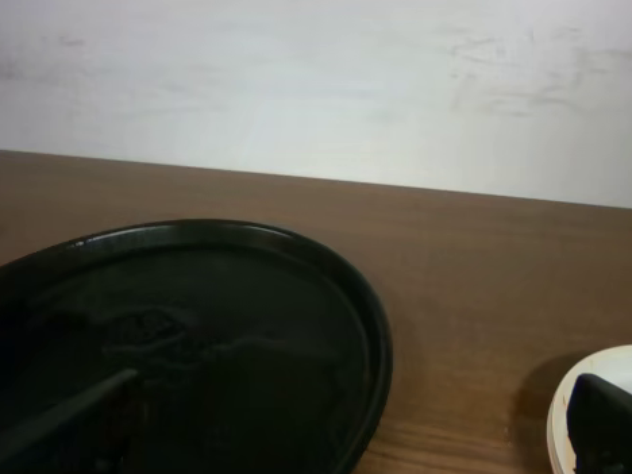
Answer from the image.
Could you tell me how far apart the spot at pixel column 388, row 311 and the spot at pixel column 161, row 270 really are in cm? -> 22.2 cm
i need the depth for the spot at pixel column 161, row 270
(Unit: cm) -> 43.8 cm
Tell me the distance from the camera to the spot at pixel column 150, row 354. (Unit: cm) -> 34.2 cm
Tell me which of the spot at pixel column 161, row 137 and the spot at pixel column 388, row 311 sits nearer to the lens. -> The spot at pixel column 388, row 311
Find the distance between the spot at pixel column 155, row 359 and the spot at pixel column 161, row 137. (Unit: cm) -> 43.2 cm
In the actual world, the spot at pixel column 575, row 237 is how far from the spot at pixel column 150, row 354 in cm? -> 46.0 cm
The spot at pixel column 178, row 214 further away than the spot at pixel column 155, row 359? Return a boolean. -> True
